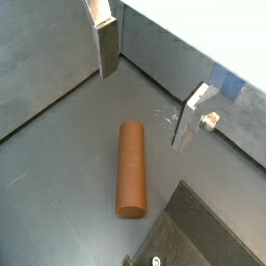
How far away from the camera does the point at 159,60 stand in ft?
1.109

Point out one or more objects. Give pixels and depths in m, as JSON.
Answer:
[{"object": "small orange-brown cylindrical peg", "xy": [131, 171], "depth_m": 0.212}]

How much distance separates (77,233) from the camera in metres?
0.214

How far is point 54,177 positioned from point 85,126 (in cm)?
8.5

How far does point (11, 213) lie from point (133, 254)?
173mm

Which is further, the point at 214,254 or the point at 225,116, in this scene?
the point at 225,116

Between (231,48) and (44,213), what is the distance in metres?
0.252

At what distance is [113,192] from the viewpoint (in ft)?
0.787

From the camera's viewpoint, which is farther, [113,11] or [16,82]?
[113,11]

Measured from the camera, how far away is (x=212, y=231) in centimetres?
18.9

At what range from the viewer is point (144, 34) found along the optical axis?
0.357m

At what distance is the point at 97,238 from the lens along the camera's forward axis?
21.1 centimetres

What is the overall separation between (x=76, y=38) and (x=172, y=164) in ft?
0.865

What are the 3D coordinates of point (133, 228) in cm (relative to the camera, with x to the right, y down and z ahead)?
(0.5, 9.5, 21.7)

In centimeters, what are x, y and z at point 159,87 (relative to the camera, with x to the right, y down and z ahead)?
(6.3, -7.4, 34.6)

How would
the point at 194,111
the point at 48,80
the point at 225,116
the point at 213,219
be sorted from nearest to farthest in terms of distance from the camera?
the point at 194,111 < the point at 213,219 < the point at 225,116 < the point at 48,80

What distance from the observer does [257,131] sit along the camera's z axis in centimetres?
25.4

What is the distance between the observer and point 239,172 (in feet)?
0.839
